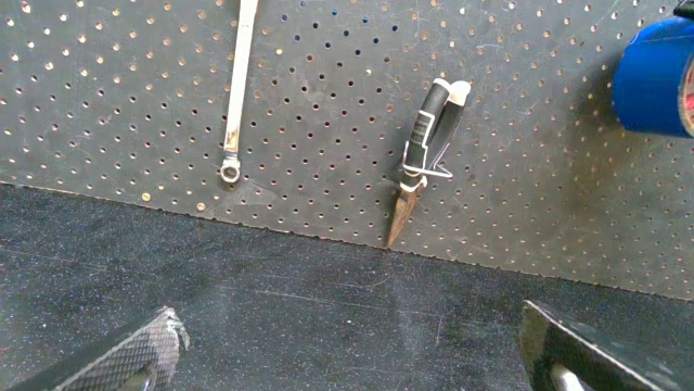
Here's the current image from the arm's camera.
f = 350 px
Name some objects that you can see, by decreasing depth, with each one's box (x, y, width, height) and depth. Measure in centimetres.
- metal wrench: [220, 0, 38, 182]; 33.3 cm
- black-handled pliers: [387, 78, 84, 169]; 31.8 cm
- black pegboard: [0, 0, 694, 299]; 30.4 cm
- blue tape roll: [613, 17, 81, 121]; 28.0 cm

